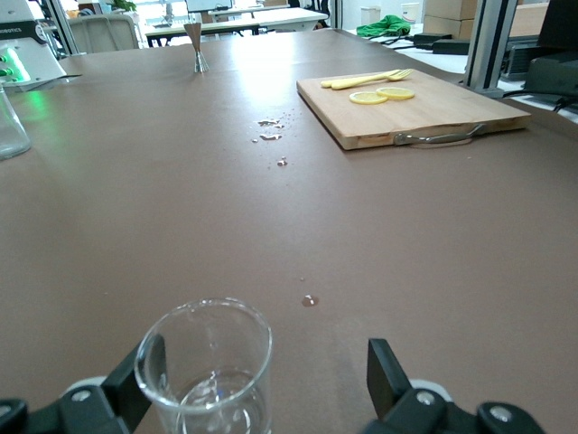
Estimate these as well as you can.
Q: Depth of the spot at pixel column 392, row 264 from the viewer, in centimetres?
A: 24.3 centimetres.
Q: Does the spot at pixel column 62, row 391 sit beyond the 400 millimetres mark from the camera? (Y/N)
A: N.
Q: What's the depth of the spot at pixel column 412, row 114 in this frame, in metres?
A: 0.456 metres.
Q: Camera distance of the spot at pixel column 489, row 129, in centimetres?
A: 42.4 centimetres.
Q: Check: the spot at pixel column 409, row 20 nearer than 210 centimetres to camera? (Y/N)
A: Y.
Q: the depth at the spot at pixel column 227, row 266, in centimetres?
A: 25.5 centimetres.
